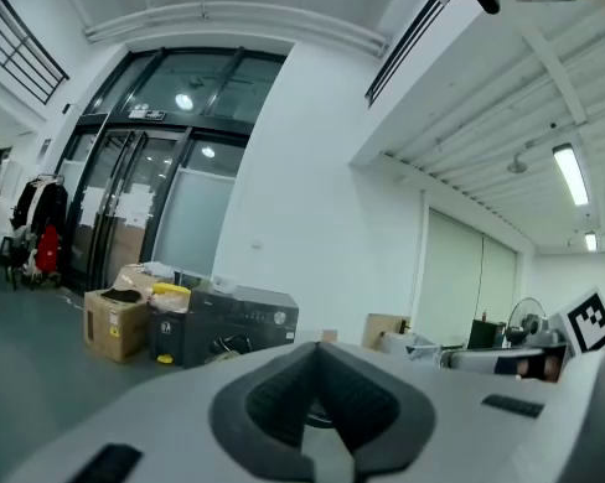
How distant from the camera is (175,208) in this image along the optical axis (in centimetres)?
207.8

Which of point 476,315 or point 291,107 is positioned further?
point 476,315

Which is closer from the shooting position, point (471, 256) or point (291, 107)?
point (291, 107)

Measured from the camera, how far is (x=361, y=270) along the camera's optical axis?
197.6 centimetres

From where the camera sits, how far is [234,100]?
8.050 feet

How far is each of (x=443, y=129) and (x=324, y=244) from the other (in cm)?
173.6

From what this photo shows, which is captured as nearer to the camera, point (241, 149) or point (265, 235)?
point (265, 235)

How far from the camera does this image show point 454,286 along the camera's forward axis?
2.362 meters

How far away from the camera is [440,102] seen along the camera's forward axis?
1.169 m

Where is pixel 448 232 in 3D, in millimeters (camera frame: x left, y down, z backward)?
(-2278, -172, -2460)

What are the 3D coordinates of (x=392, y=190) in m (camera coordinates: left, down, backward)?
(-1.130, -0.665, -2.182)

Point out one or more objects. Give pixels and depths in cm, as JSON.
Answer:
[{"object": "machine", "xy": [229, 323], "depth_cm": 89.5}]

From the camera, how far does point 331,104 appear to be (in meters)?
2.195

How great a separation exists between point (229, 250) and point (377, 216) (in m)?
1.670

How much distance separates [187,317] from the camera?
0.865 meters

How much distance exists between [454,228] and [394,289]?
164.8 cm

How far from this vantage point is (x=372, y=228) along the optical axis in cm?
206.2

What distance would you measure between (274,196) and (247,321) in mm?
1338
